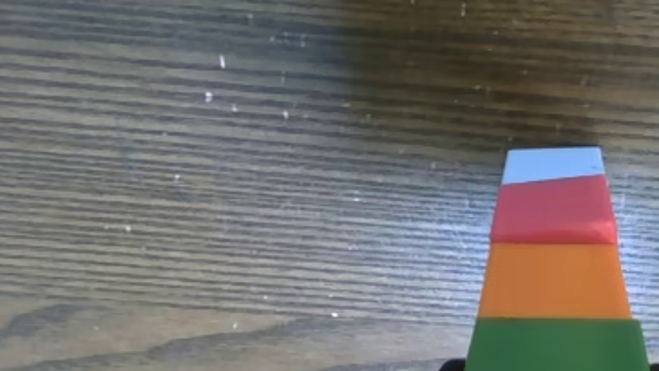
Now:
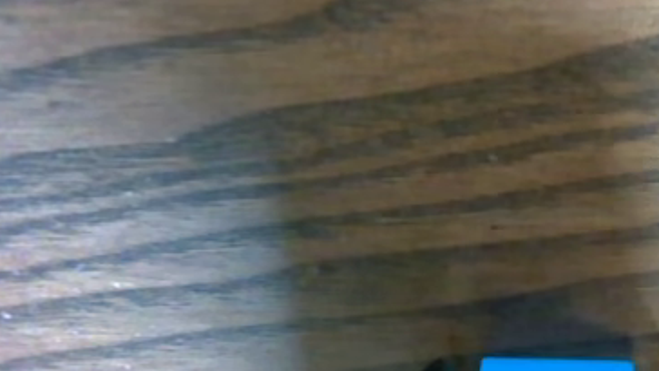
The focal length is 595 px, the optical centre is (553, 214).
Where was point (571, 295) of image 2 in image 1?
out of view
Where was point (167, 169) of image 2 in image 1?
out of view
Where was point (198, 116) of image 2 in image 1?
out of view
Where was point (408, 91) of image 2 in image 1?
out of view
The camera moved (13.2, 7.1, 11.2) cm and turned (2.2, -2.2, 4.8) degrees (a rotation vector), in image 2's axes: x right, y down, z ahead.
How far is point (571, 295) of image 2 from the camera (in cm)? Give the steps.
Same point in image 1: out of view, so can't triangulate
Depth by eye ~ 9.4 cm
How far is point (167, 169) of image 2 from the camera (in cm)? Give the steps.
Same point in image 1: out of view, so can't triangulate
Depth by eye ~ 8.6 cm
